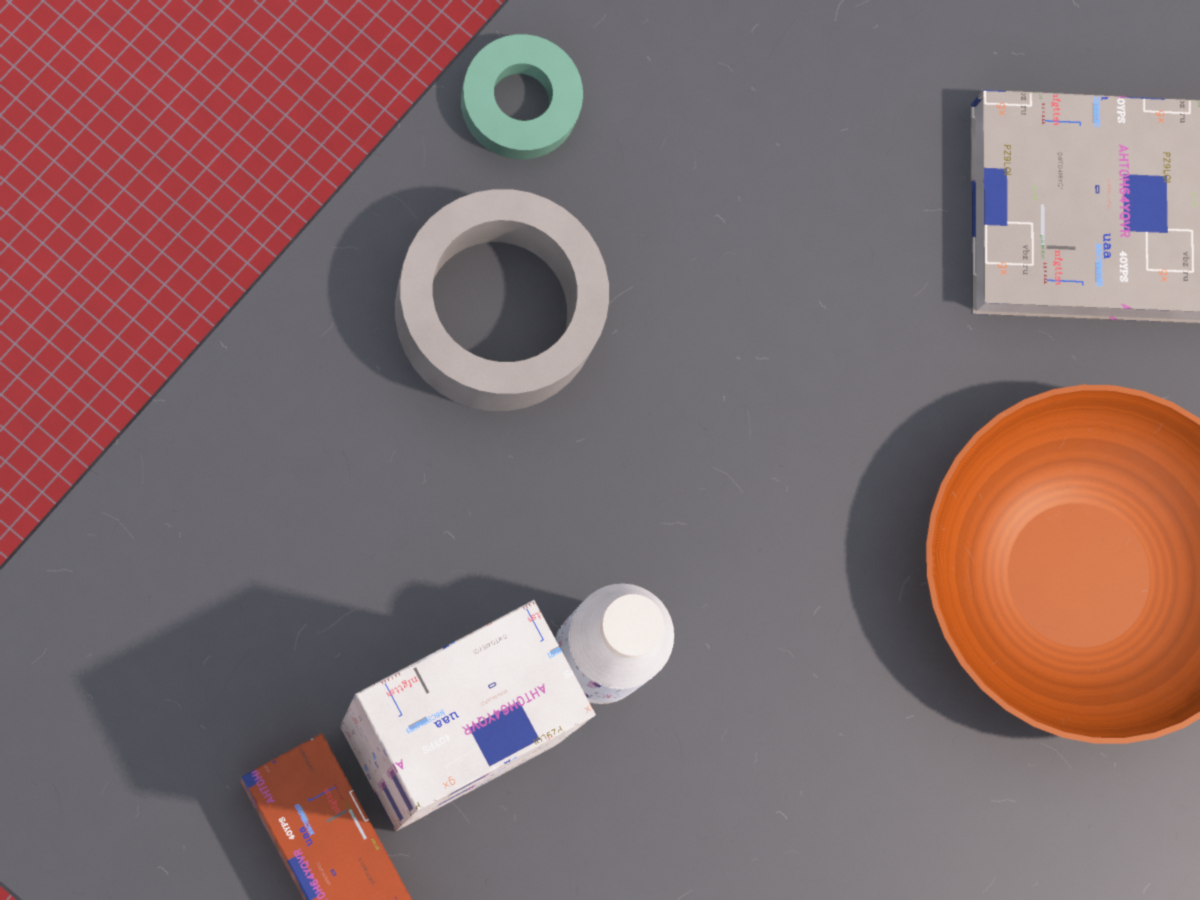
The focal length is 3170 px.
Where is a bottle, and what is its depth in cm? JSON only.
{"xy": [616, 641], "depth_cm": 153.8}
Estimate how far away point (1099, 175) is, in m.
1.72
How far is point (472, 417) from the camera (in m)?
1.68
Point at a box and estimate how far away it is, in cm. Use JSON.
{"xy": [465, 715], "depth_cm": 148.4}
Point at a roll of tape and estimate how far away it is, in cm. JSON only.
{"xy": [528, 232], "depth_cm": 167.1}
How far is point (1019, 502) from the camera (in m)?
1.71
